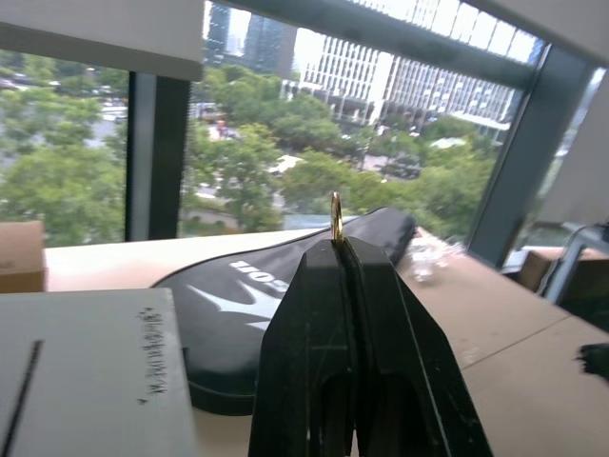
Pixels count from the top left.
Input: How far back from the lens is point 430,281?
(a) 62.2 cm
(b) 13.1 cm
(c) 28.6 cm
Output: (a) 62.2 cm
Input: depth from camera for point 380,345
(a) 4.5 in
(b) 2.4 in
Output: (b) 2.4 in
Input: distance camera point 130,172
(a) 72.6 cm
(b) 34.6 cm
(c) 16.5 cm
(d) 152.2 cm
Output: (a) 72.6 cm
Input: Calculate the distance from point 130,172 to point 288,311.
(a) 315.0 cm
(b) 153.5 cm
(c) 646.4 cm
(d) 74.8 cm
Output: (d) 74.8 cm
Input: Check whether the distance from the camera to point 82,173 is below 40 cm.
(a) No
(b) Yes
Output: (a) No
